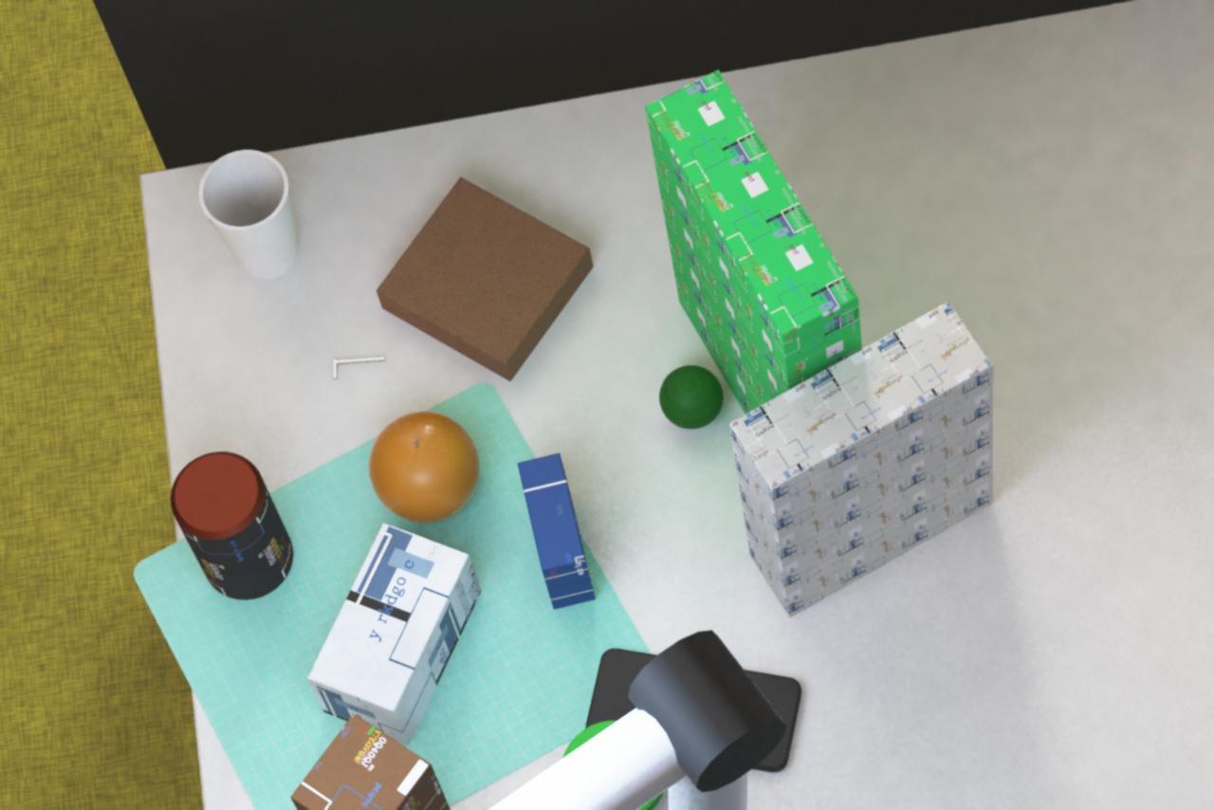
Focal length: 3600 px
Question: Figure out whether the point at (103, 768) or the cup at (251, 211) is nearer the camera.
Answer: It looks like the cup at (251, 211) is nearer.

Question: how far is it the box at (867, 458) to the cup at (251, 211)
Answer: Straight line: 0.6 metres.

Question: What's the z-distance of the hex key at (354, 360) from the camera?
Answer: Roughly 2.6 metres.

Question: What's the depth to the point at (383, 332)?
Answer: Roughly 2.7 metres from the viewpoint.

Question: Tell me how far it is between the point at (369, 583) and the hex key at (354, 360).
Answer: I get 0.2 metres.

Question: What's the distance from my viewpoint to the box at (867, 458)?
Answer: Somewhere near 2.4 metres.

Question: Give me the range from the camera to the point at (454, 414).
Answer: Close to 2.6 metres.

